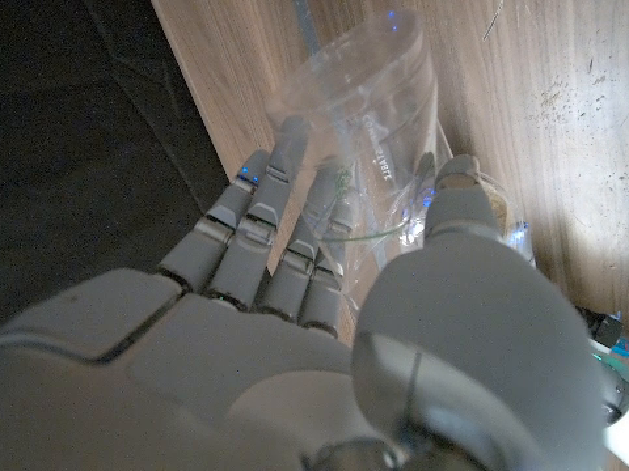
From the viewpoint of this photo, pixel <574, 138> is 30.5 centimetres away.
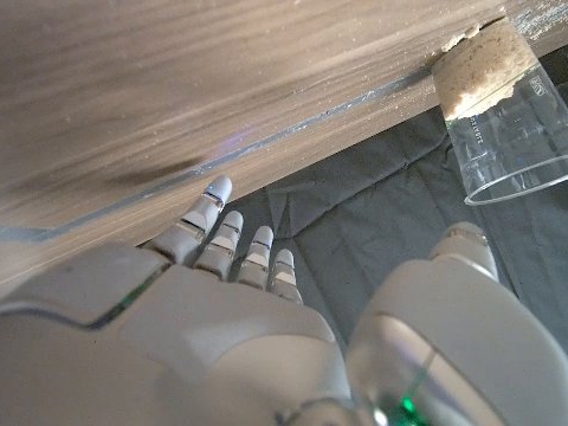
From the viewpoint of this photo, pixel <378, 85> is 23.1 centimetres away.
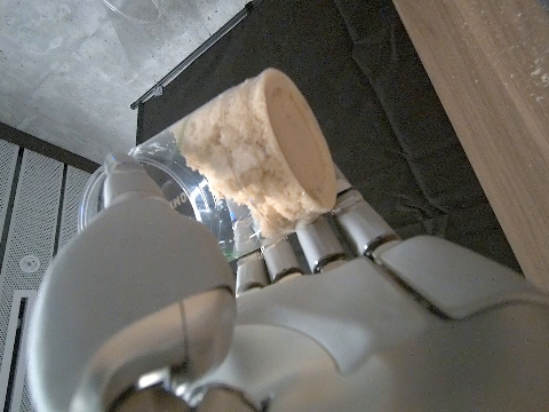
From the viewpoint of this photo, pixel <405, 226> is 47.3 centimetres away.
